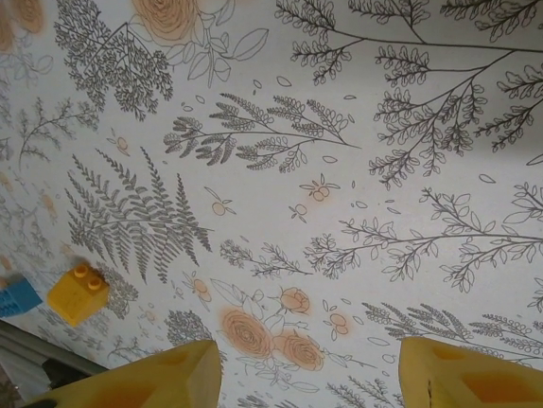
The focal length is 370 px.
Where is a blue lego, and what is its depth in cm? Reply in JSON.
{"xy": [14, 297], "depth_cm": 37.7}
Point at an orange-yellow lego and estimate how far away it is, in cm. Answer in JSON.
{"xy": [78, 292], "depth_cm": 29.2}
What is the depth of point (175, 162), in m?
0.20
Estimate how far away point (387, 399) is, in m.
0.20
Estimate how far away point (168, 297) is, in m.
0.27
